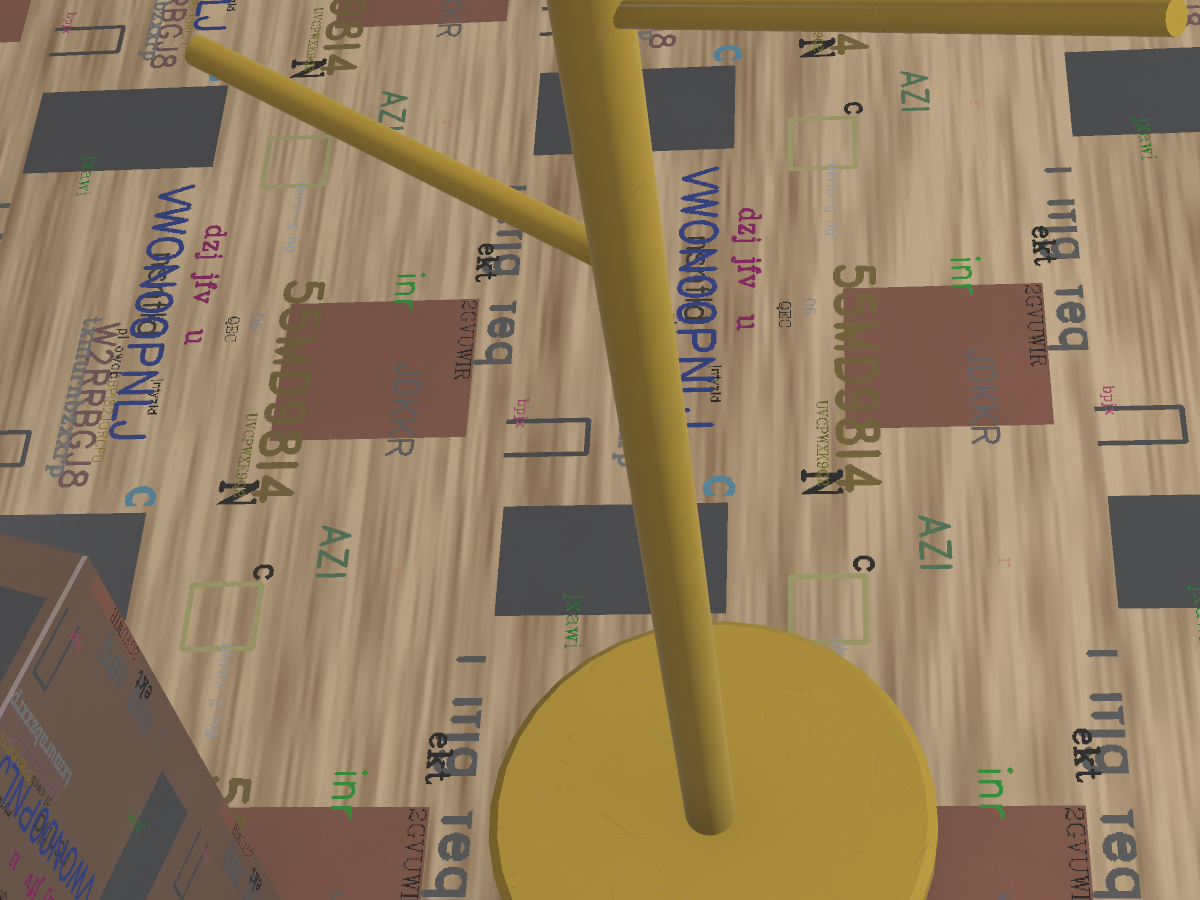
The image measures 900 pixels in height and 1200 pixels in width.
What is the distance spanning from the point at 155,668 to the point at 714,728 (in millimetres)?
215

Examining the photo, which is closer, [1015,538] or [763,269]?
[1015,538]

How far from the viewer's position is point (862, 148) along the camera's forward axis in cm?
82.3

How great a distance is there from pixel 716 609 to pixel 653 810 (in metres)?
0.080

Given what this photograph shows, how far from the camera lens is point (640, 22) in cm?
38.0

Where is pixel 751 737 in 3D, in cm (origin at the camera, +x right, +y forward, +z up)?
(4.6, 67.6, -8.8)

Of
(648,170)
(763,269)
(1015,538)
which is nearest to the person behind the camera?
(648,170)

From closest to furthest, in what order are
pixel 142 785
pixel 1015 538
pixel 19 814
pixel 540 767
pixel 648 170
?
pixel 648 170
pixel 19 814
pixel 142 785
pixel 540 767
pixel 1015 538

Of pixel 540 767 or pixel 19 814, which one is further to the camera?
pixel 540 767

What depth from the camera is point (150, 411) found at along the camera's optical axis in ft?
2.586

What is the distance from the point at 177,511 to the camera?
2.502 feet

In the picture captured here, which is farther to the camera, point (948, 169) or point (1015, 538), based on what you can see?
point (948, 169)

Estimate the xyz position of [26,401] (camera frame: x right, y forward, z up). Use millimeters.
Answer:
(-206, 797, 17)

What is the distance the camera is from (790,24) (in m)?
0.356

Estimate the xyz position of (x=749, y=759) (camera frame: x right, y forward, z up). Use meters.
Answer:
(0.045, 0.671, -0.094)

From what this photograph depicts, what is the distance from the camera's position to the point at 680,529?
520mm

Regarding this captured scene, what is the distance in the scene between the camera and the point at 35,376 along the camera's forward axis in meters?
0.803

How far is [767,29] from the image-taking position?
0.361 m

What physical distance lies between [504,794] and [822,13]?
0.373m

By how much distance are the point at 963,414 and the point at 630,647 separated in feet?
0.478

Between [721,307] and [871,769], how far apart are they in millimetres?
195

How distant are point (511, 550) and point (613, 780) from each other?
10.0 cm

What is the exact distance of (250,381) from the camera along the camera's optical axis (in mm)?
791
